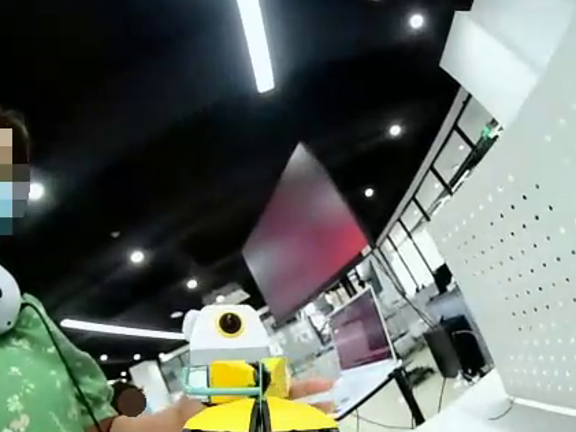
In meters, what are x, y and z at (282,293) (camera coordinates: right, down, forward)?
(-0.018, 0.275, 1.007)

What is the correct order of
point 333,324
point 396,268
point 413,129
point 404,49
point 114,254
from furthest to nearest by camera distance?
point 396,268
point 413,129
point 114,254
point 404,49
point 333,324

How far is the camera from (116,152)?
84.95 inches

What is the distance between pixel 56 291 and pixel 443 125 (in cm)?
601.9

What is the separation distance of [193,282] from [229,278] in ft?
2.350

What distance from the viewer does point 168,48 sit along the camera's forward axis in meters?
1.717

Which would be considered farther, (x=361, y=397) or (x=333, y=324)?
(x=333, y=324)

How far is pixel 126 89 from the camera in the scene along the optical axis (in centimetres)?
178.9

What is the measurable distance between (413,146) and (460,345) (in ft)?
11.107

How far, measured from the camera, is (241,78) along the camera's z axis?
225.0 cm

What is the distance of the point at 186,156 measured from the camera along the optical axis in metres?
2.625

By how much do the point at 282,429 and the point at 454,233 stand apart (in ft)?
1.393

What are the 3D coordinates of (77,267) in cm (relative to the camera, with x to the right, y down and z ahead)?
(-257.1, 53.2, 283.0)

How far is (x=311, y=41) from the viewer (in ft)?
7.549

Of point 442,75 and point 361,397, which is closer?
point 361,397

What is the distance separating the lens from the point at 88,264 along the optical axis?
2.910 m

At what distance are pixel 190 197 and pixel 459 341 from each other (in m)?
3.041

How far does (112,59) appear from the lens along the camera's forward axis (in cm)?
154.0

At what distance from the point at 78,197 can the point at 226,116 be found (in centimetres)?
158.6

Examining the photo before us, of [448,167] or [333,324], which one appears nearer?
[333,324]

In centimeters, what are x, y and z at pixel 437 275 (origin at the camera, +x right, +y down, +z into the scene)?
(155.5, 55.1, 267.3)

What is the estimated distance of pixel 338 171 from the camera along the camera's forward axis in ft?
13.619

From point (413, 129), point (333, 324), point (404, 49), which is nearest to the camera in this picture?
point (333, 324)
